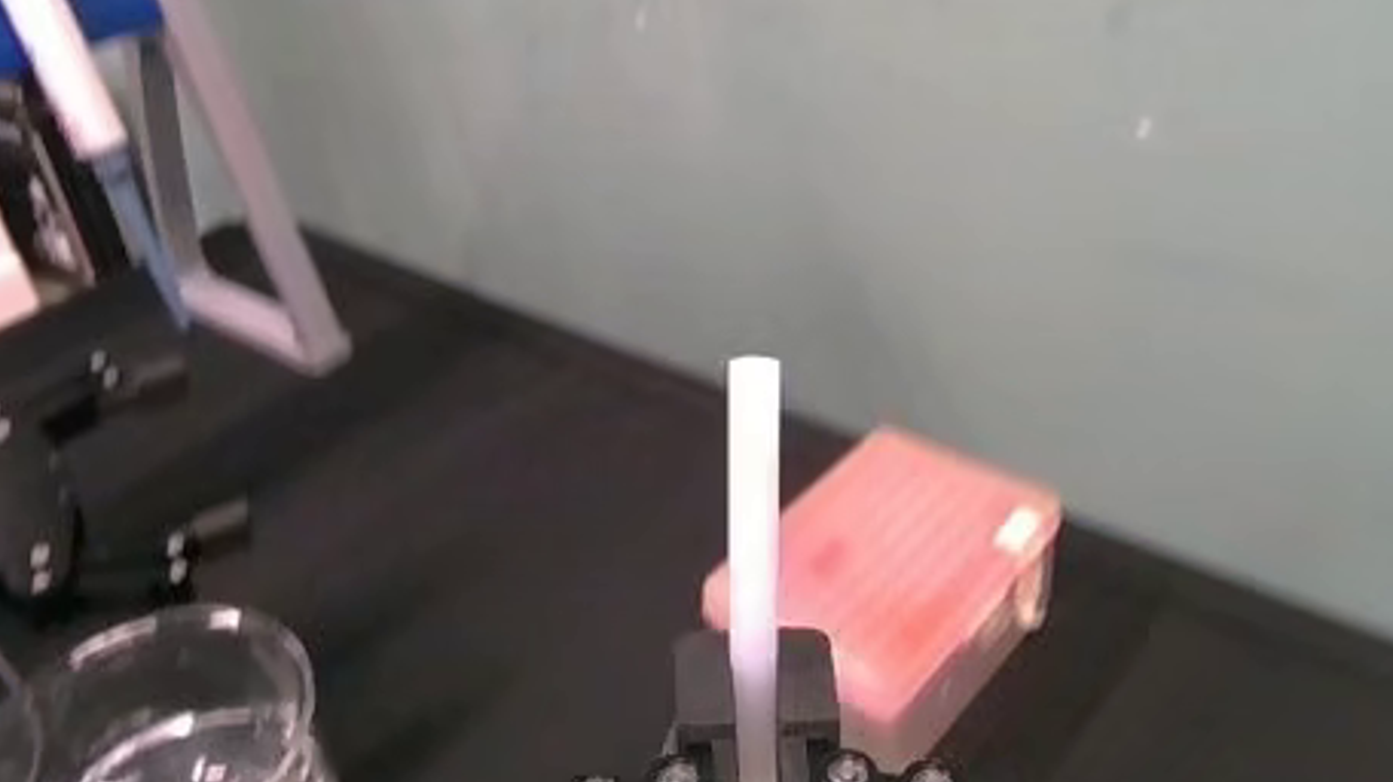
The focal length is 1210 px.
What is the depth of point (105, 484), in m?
0.625
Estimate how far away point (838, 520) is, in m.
0.457
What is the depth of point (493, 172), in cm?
117.0
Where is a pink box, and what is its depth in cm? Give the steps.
Location: (917, 548)
Opposite edges: (806, 493), (999, 661)
Span in the image = √((999 - 806)² + (661 - 493)²) = 256 px
Actual span ≈ 9.3 cm
Distance from the camera = focal length × actual span / span in the image = 1210 × 9.3 / 256 = 44.0 cm
